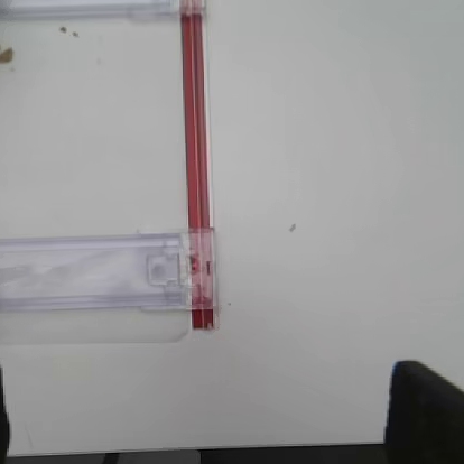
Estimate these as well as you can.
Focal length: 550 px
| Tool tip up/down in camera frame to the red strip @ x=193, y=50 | Up. |
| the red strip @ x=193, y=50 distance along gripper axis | 18 centimeters. |
